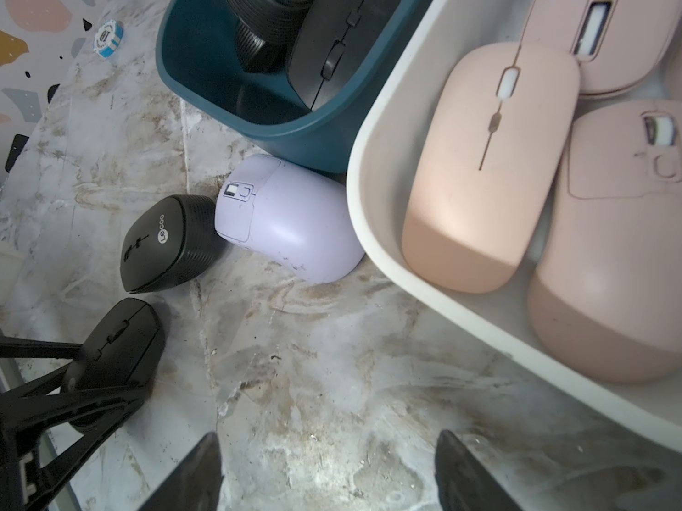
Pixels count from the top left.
If you start at the black mouse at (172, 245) and move toward the dark teal plastic bin at (254, 104) in the picture, do you go down or up?
=> Up
Is the dark teal plastic bin at (254, 104) over to the left of my hand? (yes/no)
=> Yes
Which way, right or left, should the black mouse be shifted to be centred horizontally in the image?
=> Right
